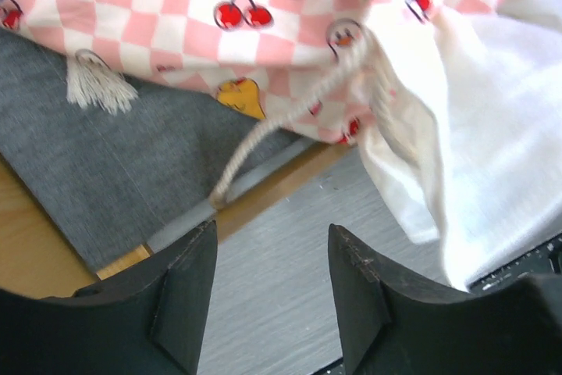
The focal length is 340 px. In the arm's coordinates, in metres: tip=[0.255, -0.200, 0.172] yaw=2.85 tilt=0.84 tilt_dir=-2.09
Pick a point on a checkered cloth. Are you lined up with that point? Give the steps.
Checkered cloth: at (255, 48)
Going straight down, the gripper lands at: (248, 213)
Offset right in the image ≈ -0.005 m (measured in the arm's xy plane; from this camera angle, the point appears right of the landing spot)
Offset up in the image ≈ 0.081 m
Image right, in the arm's axes = (cos(yaw), sin(yaw)) = (cos(2.85), sin(2.85)) = (-0.958, 0.287)
Image up, in the arm's axes = (-sin(yaw), cos(yaw)) = (-0.287, -0.958)
Move = offset right × image right + offset up × image up = -0.005 × (-0.958, 0.287) + 0.081 × (-0.287, -0.958) = (-0.018, -0.079) m
New position = tip + move = (0.255, -0.200) + (-0.018, -0.079) = (0.237, -0.279) m
Distance to move = √((-0.018)² + (-0.079)²) = 0.081 m
Lined up (within 0.02 m)? 0.081 ≥ 0.02, so no
